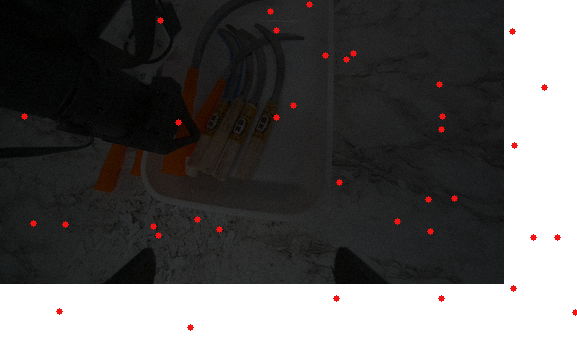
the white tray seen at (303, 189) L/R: Right
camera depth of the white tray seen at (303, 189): 28 centimetres
